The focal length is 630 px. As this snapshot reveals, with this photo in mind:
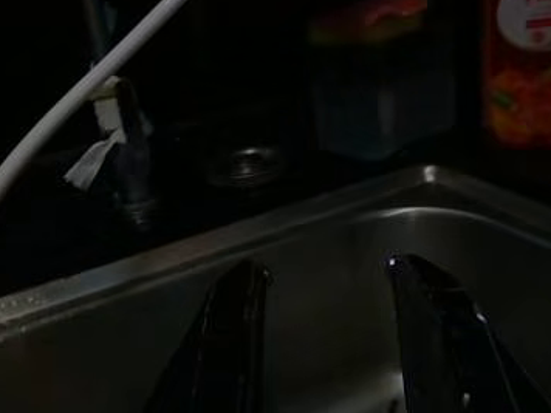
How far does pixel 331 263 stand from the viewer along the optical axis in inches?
21.37

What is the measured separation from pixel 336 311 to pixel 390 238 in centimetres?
8.1

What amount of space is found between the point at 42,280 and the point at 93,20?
20.2 centimetres

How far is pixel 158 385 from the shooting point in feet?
0.26

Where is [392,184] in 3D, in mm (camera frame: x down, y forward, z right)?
(-20, 567, 106)

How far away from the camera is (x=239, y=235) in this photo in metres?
0.52

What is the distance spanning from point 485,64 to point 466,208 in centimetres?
12.3

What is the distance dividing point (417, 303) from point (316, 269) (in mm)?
448

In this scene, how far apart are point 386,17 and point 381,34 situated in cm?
1.4

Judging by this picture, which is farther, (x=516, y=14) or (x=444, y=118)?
(x=444, y=118)

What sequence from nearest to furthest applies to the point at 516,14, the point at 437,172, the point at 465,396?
the point at 465,396, the point at 516,14, the point at 437,172

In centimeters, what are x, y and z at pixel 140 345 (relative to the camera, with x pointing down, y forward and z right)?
(11.0, 49.9, -10.7)

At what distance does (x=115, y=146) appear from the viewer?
0.48m

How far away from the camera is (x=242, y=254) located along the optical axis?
1.690ft

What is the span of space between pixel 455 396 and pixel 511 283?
456mm

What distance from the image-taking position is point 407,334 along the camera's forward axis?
0.10 m

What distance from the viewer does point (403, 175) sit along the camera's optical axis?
575mm

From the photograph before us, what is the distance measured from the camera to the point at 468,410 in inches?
2.78

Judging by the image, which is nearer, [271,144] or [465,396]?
[465,396]

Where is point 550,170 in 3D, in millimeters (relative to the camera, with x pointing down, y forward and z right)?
(-29, 502, 223)

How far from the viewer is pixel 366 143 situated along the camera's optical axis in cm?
57.2

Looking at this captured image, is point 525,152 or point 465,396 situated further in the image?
point 525,152

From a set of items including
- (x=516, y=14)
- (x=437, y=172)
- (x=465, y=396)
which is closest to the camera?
(x=465, y=396)
